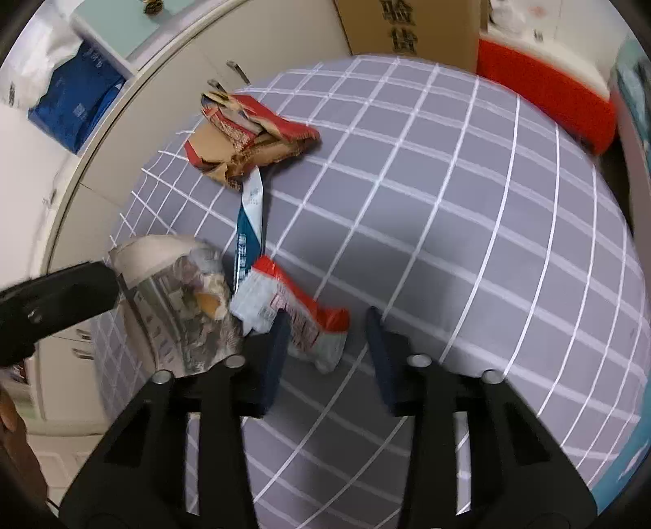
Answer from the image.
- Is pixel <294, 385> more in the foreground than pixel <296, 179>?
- yes
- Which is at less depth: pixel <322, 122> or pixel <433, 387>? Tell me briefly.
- Between pixel <322, 122> and pixel <433, 387>, the one closer to the camera is pixel <433, 387>.
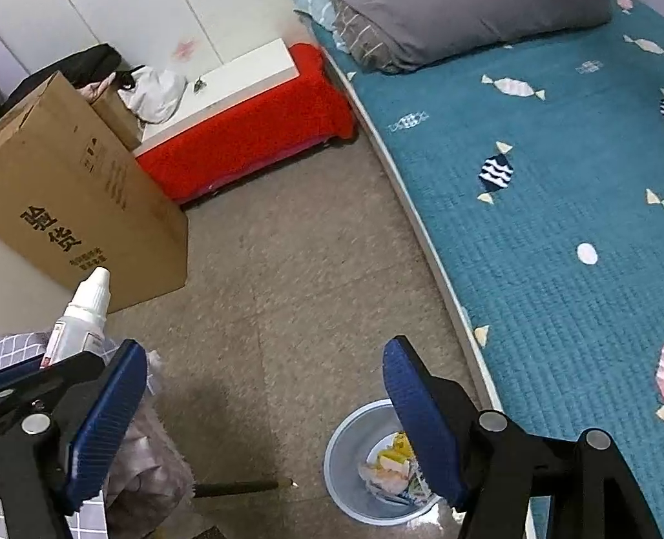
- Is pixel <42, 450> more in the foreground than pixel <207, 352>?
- yes
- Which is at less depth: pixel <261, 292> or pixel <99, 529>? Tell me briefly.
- Between pixel <261, 292> and pixel <99, 529>, the one closer to the camera is pixel <99, 529>.
